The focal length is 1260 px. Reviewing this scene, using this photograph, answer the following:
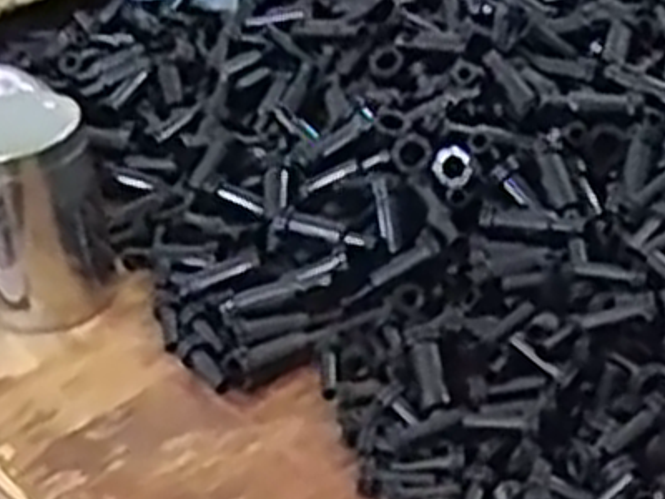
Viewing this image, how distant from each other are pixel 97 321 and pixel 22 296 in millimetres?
44

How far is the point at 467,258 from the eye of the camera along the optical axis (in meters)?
0.688

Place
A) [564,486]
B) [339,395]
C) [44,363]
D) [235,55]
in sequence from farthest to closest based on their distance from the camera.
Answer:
[235,55] → [44,363] → [339,395] → [564,486]

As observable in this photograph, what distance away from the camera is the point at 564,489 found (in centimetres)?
56.8

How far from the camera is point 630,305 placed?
2.019 ft

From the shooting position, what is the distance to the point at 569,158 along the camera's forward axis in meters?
0.720

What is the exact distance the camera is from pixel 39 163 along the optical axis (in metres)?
0.698

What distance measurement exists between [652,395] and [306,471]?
176 millimetres

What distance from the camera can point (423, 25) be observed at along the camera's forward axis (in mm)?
891

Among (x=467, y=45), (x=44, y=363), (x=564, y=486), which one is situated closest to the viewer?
(x=564, y=486)

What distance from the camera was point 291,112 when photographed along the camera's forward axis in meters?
0.871

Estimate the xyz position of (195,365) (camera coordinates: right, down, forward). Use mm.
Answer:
(-75, 63, 696)

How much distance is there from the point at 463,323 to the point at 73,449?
8.28 inches

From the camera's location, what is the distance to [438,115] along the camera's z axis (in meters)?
0.782

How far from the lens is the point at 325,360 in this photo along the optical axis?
2.243 feet

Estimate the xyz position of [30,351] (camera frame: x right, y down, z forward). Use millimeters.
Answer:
(-172, 59, 737)

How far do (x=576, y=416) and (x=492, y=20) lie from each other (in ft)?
1.130

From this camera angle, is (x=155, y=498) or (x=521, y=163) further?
(x=521, y=163)

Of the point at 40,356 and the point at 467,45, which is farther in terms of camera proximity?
the point at 467,45

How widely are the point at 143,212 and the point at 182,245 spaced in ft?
0.154

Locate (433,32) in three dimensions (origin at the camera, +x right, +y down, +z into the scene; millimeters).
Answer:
(70, -152, 878)

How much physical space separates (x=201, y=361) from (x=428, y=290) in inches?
5.16

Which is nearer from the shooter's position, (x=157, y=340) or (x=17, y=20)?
(x=157, y=340)
